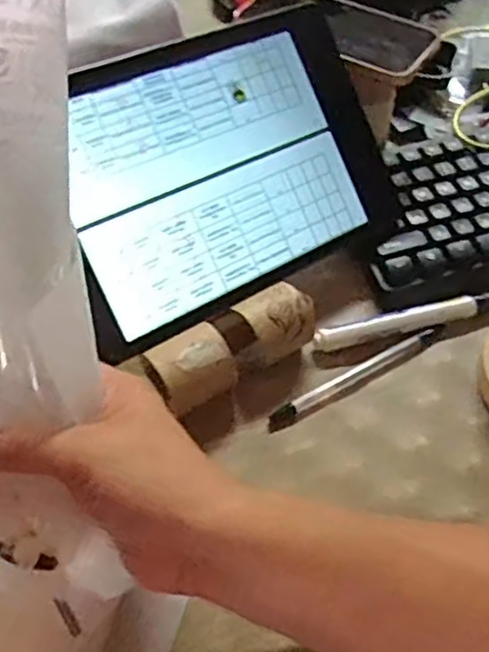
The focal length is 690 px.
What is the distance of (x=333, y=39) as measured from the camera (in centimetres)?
47.4

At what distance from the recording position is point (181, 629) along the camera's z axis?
35.7 centimetres

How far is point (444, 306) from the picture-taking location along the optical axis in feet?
1.51

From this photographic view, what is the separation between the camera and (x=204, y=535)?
29.6 centimetres

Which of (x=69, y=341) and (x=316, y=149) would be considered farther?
(x=316, y=149)

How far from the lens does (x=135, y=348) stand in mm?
409

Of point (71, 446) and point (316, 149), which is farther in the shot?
point (316, 149)

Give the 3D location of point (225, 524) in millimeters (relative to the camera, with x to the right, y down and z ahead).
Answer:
(-7, 82, 298)

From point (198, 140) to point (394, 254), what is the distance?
159 millimetres

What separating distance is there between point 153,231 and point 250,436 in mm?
136

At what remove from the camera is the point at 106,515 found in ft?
0.98

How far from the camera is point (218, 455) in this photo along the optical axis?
409 mm

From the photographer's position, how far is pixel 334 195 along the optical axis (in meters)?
0.47

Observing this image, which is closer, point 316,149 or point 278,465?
point 278,465

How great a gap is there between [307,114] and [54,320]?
23.3 centimetres

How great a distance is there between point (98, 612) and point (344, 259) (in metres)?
0.27

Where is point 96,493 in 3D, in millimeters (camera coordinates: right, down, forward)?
(-60, 68, 297)

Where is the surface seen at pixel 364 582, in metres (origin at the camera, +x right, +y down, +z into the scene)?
(0.050, 0.105, 0.295)

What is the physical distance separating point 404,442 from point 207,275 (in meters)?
0.16

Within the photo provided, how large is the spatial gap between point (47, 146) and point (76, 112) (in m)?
0.08

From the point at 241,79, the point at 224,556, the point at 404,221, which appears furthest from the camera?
the point at 404,221

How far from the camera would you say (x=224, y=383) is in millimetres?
410

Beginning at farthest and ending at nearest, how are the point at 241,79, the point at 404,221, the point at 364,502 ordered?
the point at 404,221 → the point at 241,79 → the point at 364,502
